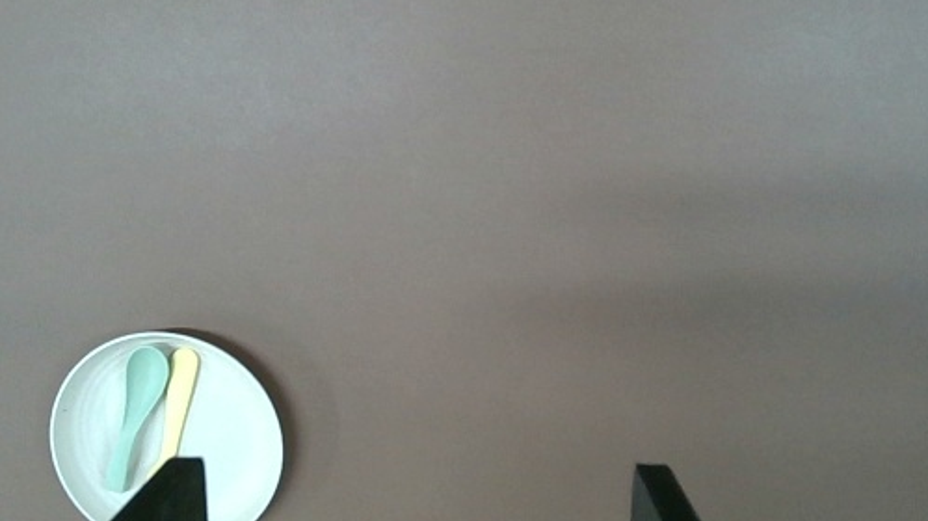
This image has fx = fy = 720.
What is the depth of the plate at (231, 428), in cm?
61.2
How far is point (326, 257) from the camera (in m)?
0.603
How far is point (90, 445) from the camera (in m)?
0.627
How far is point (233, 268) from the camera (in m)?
0.607
